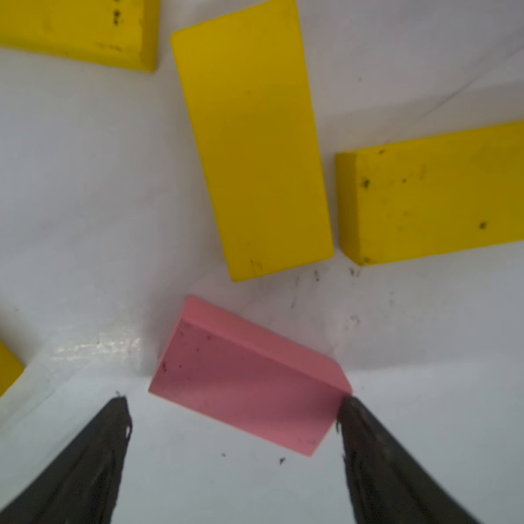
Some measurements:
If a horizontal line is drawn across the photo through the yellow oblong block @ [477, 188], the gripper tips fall below it.
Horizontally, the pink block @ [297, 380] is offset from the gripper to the right.
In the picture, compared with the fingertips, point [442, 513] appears lower.
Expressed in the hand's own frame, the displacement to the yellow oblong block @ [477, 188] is 7 cm to the right, 7 cm up and 2 cm forward.
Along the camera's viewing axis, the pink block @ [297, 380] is 9 cm out.
